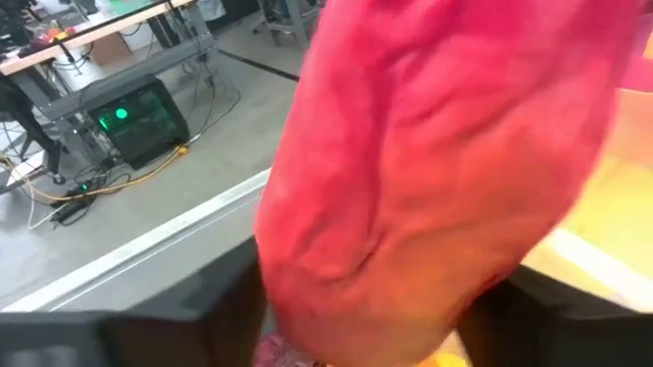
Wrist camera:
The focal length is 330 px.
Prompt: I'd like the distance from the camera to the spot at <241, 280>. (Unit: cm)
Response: I'd say 7.3 cm.

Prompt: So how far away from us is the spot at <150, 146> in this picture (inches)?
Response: It's 91.2 in away.

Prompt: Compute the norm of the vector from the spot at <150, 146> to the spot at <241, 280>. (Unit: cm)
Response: roughly 257.9 cm

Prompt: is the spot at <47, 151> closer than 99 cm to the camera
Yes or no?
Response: no

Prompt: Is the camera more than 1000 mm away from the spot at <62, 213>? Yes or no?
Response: yes

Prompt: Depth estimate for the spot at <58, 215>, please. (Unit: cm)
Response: The camera is 206.9 cm from the spot at <58, 215>.

